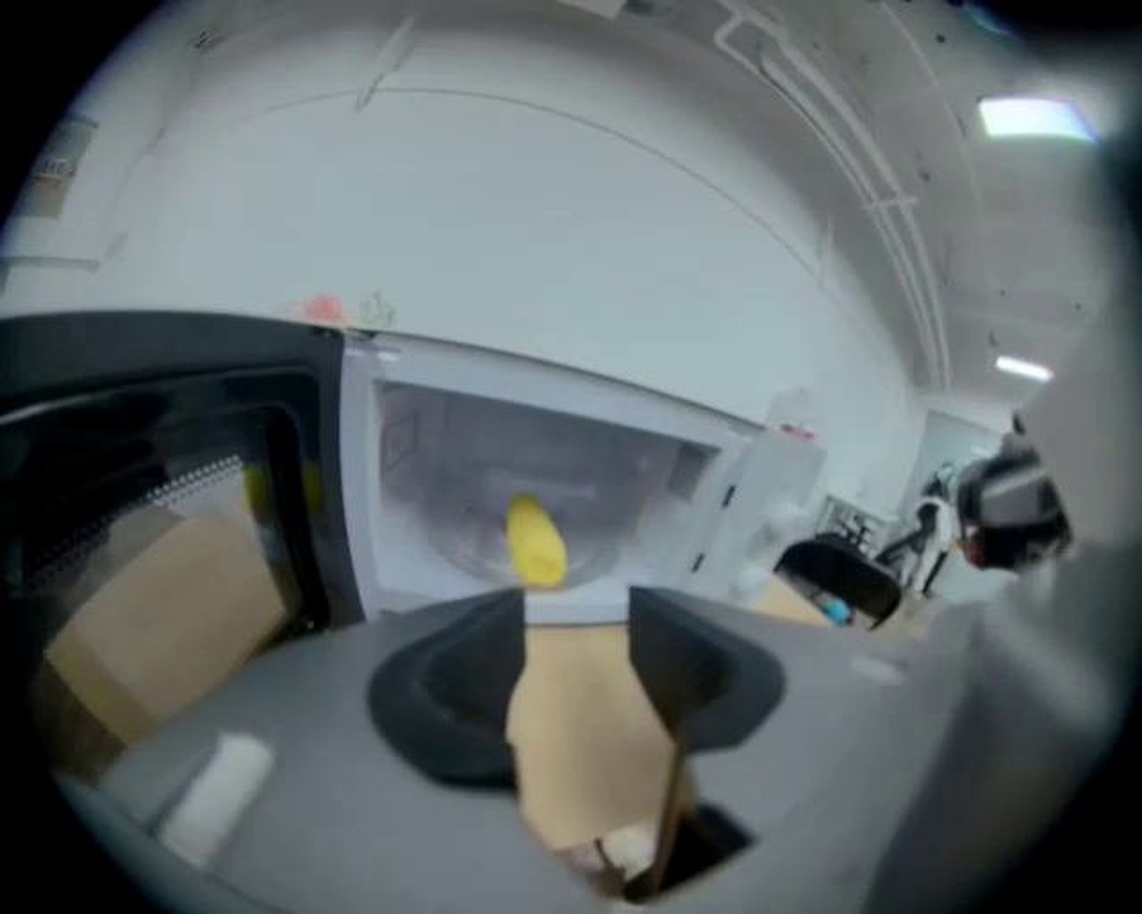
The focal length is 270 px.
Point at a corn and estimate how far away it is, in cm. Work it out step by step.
Position in the image: (534, 541)
Endpoints: (506, 547), (561, 537)
Apparent size = sqrt((561 - 506)**2 + (547 - 537)**2) = 56 px
Real size ~ 5.0 cm
Depth = focal length * real size / apparent size = 270 * 5.0 / 56 = 24.1 cm
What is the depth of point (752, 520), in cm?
22.1
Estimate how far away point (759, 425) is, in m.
0.217
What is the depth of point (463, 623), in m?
0.077
